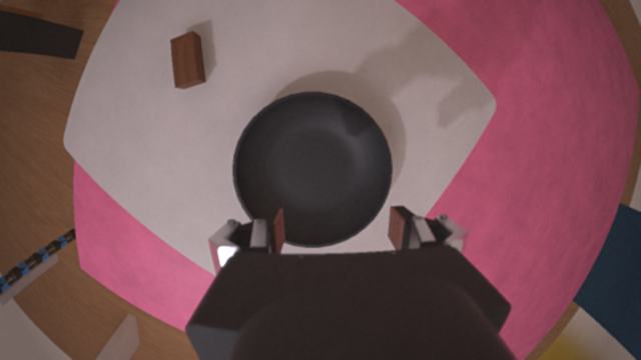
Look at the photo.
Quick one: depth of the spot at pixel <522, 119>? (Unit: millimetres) Estimated at 216 mm.
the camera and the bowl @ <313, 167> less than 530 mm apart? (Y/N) Y
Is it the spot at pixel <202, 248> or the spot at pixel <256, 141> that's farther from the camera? My answer is the spot at pixel <202, 248>.
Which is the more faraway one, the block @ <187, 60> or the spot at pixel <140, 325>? The spot at pixel <140, 325> is more distant.
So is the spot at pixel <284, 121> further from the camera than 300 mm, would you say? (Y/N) N
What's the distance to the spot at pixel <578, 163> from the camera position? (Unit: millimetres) Estimated at 237 mm.
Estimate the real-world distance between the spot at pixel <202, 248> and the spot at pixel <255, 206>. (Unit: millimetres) Best guess: 93 mm.
